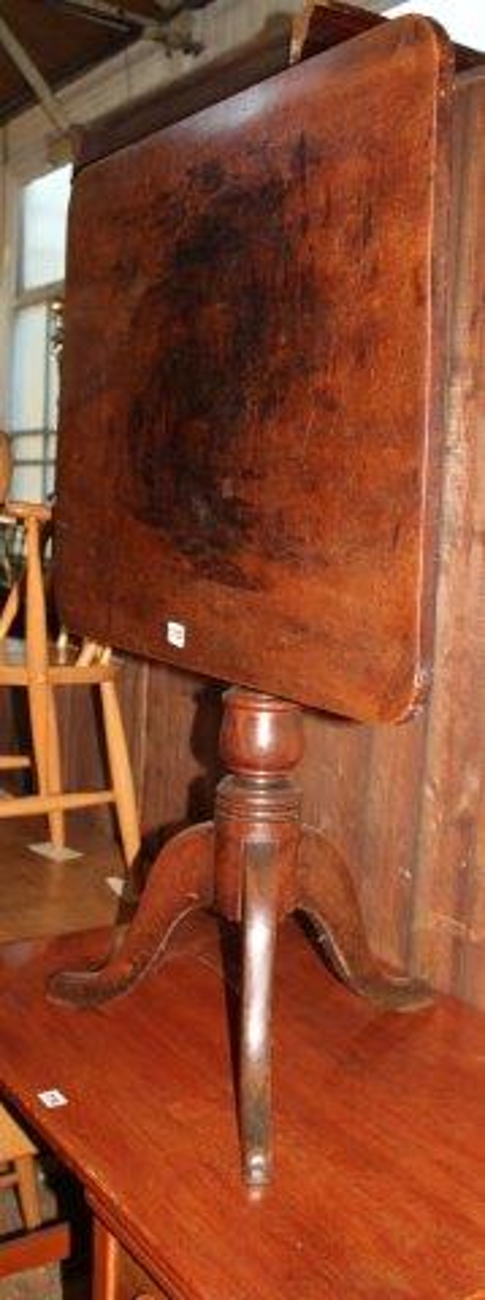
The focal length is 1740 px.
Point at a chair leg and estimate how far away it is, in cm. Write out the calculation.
Pixel: (120, 773)
Opposite edges: (107, 683), (131, 865)
Span in pixels = √((131 − 107)² + (865 − 683)²) = 184 px
Real span ≈ 28.2 cm
Depth = focal length × real span ÷ span in pixels = 1740 × 28.2 ÷ 184 = 266.7 cm
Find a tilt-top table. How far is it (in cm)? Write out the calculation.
Pixel: (264, 467)
Opposite edges: (247, 1174), (296, 69)
Span in pixels = √((296 − 247)² + (1174 − 69)²) = 1106 px
Real span ≈ 105.9 cm
Depth = focal length × real span ÷ span in pixels = 1740 × 105.9 ÷ 1106 = 166.6 cm
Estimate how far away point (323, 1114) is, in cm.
172.8
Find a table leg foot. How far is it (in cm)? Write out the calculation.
Pixel: (258, 1011)
Opposite edges: (256, 1184), (261, 843)
Span in pixels = √((261 − 256)² + (1184 − 843)²) = 341 px
Real span ≈ 32.9 cm
Depth = focal length × real span ÷ span in pixels = 1740 × 32.9 ÷ 341 = 167.9 cm
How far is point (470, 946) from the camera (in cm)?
196.3
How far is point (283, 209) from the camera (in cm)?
163.3
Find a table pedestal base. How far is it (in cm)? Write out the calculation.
Pixel: (250, 895)
Opposite edges: (245, 1176), (261, 700)
Span in pixels = √((261 − 245)² + (1176 − 700)²) = 476 px
Real span ≈ 48.5 cm
Depth = focal length × real span ÷ span in pixels = 1740 × 48.5 ÷ 476 = 177.3 cm
